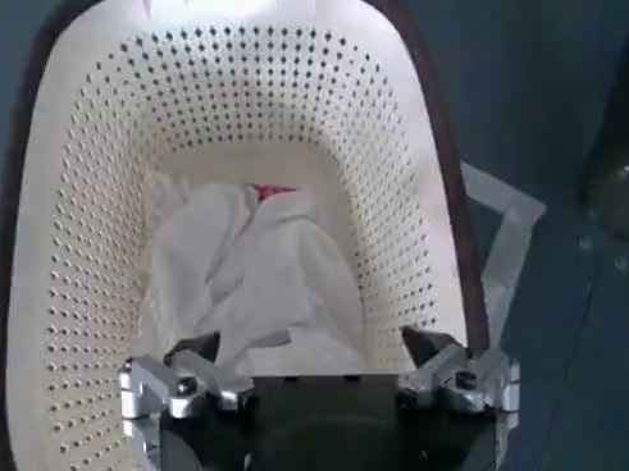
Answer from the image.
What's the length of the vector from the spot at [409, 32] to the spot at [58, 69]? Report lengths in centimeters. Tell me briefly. About 28.5cm.
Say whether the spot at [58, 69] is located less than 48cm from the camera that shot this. yep
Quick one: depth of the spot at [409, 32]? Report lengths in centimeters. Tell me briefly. Depth: 34.6cm.
